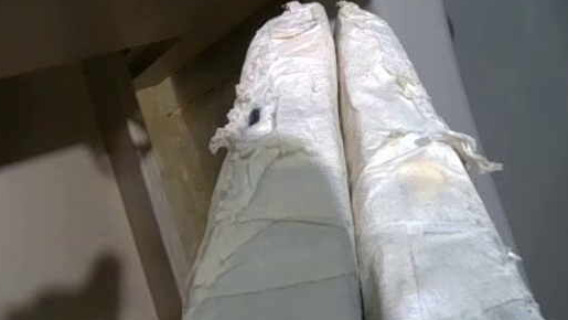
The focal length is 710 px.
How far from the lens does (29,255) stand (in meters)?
0.790

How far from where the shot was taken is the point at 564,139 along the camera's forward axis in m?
1.153

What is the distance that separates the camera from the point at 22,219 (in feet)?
2.594

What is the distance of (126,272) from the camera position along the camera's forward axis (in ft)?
2.744

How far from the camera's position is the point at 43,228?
2.622 feet

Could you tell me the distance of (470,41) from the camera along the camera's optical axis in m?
1.097

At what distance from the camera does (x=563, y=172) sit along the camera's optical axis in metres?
1.148

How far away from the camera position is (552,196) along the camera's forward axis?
44.82 inches

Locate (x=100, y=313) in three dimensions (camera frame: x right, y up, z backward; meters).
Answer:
(-0.206, -0.170, -0.818)

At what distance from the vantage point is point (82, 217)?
2.687ft
